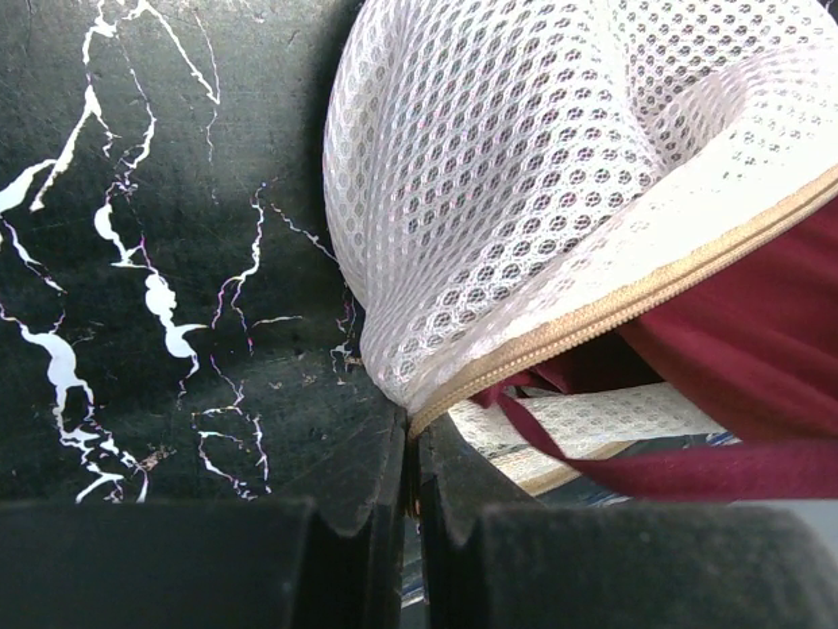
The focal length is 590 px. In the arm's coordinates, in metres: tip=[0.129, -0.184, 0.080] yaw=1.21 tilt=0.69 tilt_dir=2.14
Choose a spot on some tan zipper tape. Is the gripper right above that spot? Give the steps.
Tan zipper tape: at (675, 277)
Where the gripper would land: (328, 321)
Error right in the picture ≈ 0.026 m
Error up in the picture ≈ 0.042 m
Picture right, in the arm's axes = (cos(yaw), sin(yaw)) = (cos(1.21), sin(1.21)) = (0.353, 0.936)
Picture up, in the arm's axes = (-sin(yaw), cos(yaw)) = (-0.936, 0.353)
Move = error right × picture right + error up × picture up = 0.026 × (0.353, 0.936) + 0.042 × (-0.936, 0.353) = (-0.030, 0.039) m
New position = tip + move = (0.129, -0.184) + (-0.030, 0.039) = (0.099, -0.145) m
Length of the move = √((-0.030)² + 0.039²) = 0.049 m
Lined up (within 0.02 m)? 0.049 ≥ 0.02, so no
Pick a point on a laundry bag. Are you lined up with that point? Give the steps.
Laundry bag: at (655, 199)
Where the gripper would land: (328, 321)
Error right in the picture ≈ 0.026 m
Error up in the picture ≈ 0.055 m
Picture right, in the arm's axes = (cos(yaw), sin(yaw)) = (cos(1.21), sin(1.21)) = (0.353, 0.936)
Picture up, in the arm's axes = (-sin(yaw), cos(yaw)) = (-0.936, 0.353)
Move = error right × picture right + error up × picture up = 0.026 × (0.353, 0.936) + 0.055 × (-0.936, 0.353) = (-0.042, 0.044) m
New position = tip + move = (0.129, -0.184) + (-0.042, 0.044) = (0.087, -0.140) m
Length of the move = √((-0.042)² + 0.044²) = 0.061 m
Lined up (within 0.02 m)? 0.061 ≥ 0.02, so no
